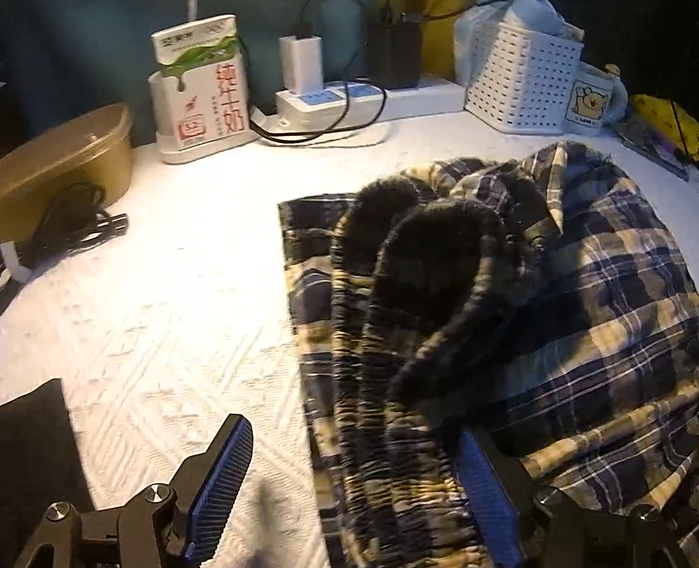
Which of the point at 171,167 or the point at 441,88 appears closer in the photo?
the point at 171,167

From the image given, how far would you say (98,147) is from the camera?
0.207 metres

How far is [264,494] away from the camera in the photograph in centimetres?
11.7

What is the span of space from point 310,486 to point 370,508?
3.6 cm

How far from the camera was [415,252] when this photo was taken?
0.101 meters

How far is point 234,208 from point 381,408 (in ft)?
0.582

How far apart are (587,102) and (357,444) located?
0.434 metres

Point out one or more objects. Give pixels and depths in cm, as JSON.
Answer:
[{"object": "plaid pants", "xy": [580, 316], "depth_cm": 12.4}]

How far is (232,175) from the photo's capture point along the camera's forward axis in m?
0.261

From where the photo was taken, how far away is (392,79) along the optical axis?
31.5 cm

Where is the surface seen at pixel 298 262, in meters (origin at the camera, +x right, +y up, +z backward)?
(-0.026, 0.011, -0.181)

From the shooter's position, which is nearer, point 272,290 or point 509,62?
point 272,290

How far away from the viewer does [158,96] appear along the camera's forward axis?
26.7cm

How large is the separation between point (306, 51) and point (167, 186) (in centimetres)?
17.4

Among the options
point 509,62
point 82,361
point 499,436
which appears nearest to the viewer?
point 499,436

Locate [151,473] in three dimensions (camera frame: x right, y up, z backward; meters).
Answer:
(-0.082, -0.075, -0.118)

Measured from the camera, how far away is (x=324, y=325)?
156 millimetres

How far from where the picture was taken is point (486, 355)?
0.363ft
